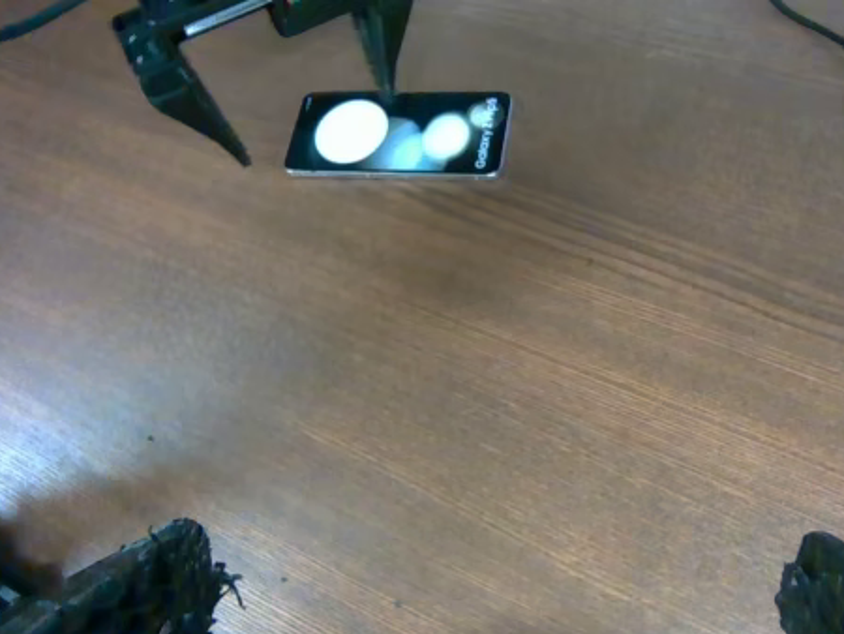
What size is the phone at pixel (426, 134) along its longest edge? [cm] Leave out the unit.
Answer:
16.5
